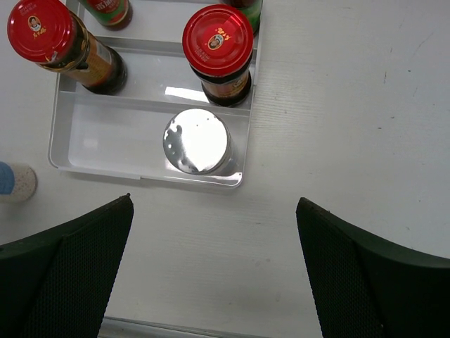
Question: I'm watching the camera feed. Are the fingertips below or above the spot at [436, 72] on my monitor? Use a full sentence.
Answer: In the image, the fingertips are below the spot at [436, 72].

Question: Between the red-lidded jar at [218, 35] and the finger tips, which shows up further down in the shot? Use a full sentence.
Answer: The finger tips are further down in the shot.

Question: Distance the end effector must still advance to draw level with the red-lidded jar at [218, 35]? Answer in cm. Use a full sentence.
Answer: Along where the gripper points, the separation between its tips and the red-lidded jar at [218, 35] is 17.6 cm.

